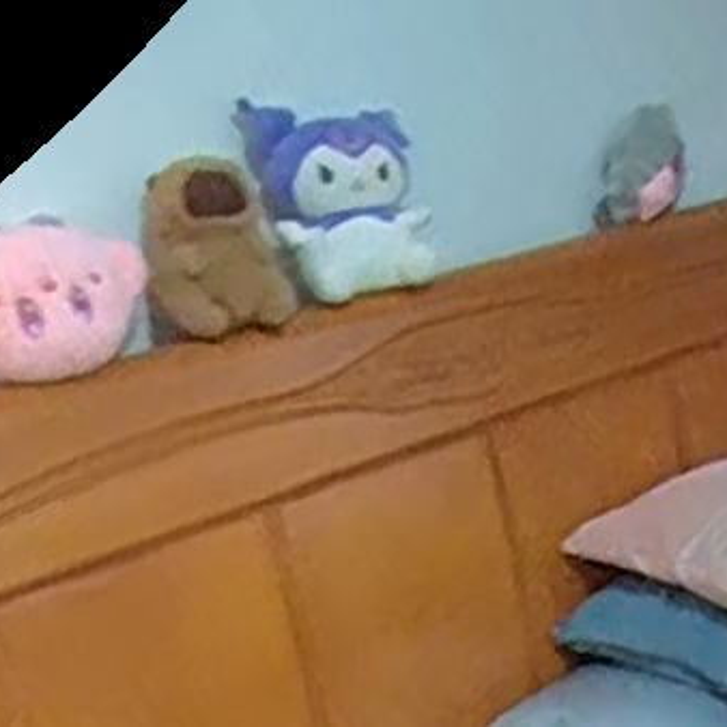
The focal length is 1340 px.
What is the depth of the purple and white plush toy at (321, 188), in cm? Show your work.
Endpoints: (282, 107), (341, 303)
True size: about 24.8 cm
Apparent size = sqrt((341 - 282)^2 + (303 - 107)^2) = 205 px
Distance from the camera = focal length * true size / apparent size = 1340 * 24.8 / 205 = 162.1 cm
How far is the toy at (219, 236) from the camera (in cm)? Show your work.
Endpoints: (216, 157), (216, 338)
True size: about 20.3 cm
Apparent size = 338 - 157 = 181 px
Distance from the camera = focal length * true size / apparent size = 1340 * 20.3 / 181 = 150.3 cm
